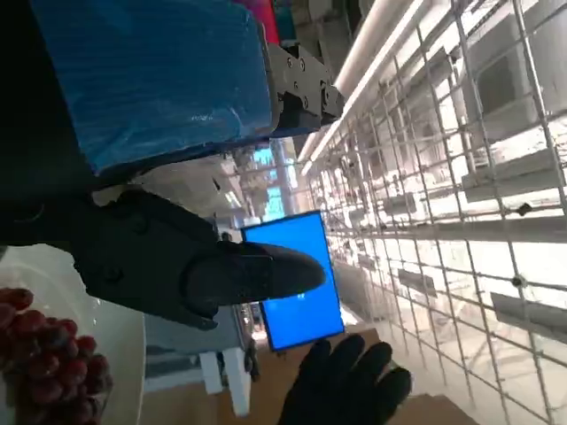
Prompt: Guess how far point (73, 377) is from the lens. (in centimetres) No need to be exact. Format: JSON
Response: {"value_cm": 26}

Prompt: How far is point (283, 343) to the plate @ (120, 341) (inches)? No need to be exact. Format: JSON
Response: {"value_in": 47}

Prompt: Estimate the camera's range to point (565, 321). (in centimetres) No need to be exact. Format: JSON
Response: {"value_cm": 256}

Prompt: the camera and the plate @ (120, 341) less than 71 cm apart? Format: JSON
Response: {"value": true}

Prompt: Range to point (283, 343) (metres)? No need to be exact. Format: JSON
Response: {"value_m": 1.49}

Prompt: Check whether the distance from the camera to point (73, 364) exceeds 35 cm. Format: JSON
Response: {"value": false}

